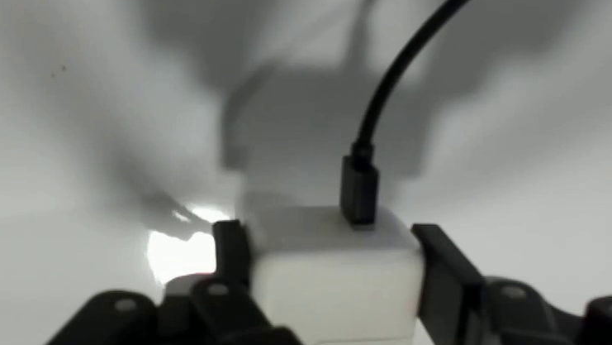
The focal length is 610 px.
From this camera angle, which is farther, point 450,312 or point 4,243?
point 4,243

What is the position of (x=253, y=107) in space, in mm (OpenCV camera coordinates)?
(-16, -20, 184)

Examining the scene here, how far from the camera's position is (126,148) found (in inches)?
7.28

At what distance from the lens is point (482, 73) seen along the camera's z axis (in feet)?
0.614

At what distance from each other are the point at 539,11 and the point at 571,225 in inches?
2.89

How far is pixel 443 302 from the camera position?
149 millimetres

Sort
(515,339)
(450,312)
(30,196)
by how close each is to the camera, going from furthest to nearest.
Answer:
(30,196) → (450,312) → (515,339)

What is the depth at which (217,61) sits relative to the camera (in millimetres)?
177

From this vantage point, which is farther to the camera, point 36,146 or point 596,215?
point 596,215

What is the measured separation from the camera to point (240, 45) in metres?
0.175

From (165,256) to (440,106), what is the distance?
0.332ft

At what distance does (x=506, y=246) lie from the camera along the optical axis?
21.4cm

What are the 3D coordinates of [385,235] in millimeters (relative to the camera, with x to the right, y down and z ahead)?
(20, 16, 162)

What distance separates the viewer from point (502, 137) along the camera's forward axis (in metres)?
0.197

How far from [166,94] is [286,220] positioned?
0.175 ft

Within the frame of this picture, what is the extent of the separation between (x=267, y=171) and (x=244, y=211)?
0.053 ft

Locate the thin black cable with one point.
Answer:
[435, 17]

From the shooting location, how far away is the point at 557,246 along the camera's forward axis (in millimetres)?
216
